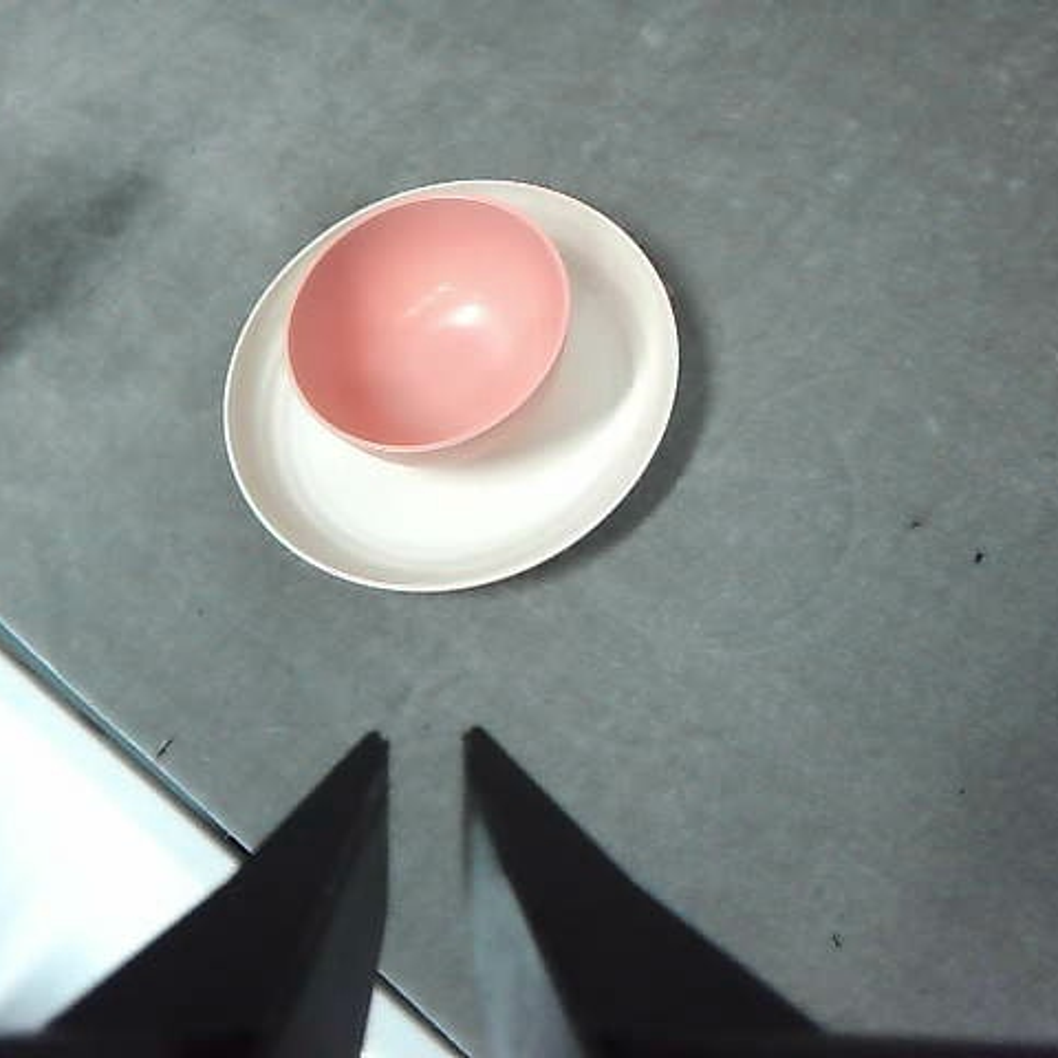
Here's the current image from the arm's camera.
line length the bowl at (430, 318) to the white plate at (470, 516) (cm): 9.9
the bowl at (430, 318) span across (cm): 12.0
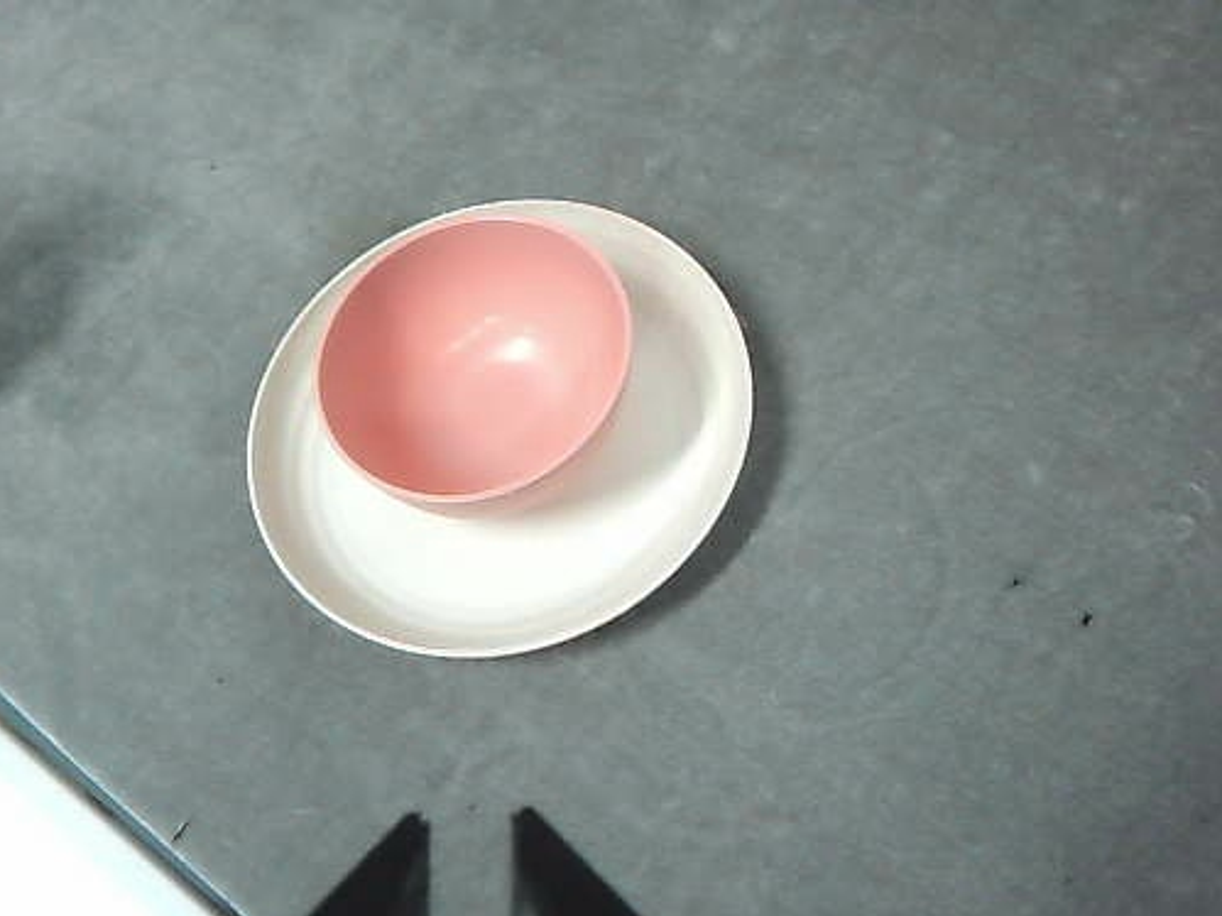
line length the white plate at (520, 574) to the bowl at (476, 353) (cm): 9.9
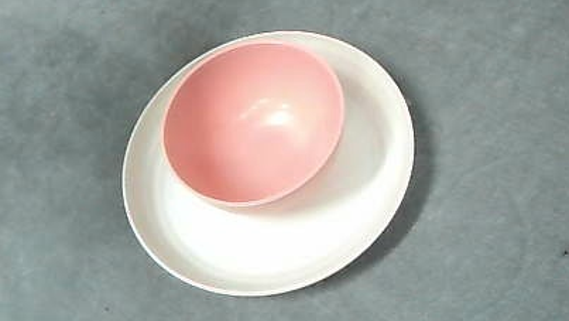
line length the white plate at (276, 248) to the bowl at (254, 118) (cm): 10.1
